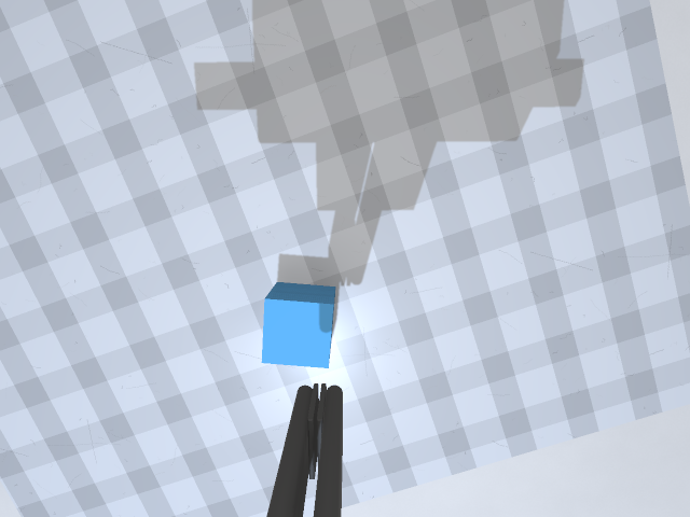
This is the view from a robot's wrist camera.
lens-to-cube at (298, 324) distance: 17.7 cm
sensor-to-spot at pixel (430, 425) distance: 22.0 cm
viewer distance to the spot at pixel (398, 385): 21.5 cm
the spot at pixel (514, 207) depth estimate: 19.7 cm
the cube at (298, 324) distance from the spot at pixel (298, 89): 11.1 cm
